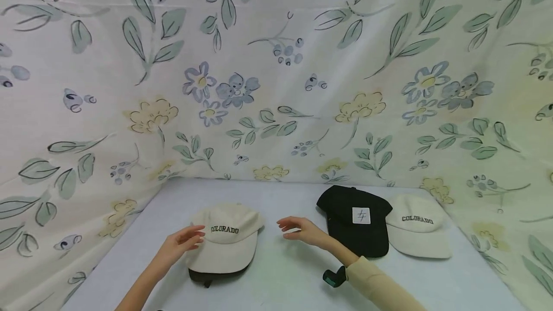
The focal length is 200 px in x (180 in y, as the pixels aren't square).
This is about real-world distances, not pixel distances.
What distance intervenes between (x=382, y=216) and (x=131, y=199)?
0.75 metres

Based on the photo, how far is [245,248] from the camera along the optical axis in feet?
1.72

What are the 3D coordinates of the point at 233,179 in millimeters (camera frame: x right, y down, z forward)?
(-175, 104, 804)

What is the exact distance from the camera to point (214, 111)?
1.854ft

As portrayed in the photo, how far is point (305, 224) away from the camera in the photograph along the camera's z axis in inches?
19.38

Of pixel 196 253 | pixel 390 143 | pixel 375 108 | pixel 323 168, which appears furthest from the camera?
pixel 323 168

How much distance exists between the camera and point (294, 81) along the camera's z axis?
0.53m

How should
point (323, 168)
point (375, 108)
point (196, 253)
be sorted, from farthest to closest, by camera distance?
point (323, 168), point (375, 108), point (196, 253)

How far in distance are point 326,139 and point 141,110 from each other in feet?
1.73

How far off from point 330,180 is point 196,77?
0.59 meters

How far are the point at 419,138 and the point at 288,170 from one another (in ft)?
1.43

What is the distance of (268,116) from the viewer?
59.0cm

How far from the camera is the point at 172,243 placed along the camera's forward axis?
1.403 feet

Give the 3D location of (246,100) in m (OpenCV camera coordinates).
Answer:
(-0.087, -0.174, 0.573)

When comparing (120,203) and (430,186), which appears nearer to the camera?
(120,203)

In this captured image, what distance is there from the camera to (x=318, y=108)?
1.884 ft

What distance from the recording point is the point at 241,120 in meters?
0.62

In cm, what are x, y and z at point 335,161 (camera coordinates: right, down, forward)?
(20.4, 2.5, 70.2)

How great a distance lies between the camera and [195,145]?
25.95 inches

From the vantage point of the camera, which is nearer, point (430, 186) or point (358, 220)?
point (358, 220)

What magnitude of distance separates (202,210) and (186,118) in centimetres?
31.7

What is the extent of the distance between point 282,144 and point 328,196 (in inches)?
9.53

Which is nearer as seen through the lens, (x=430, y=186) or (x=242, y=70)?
(x=242, y=70)
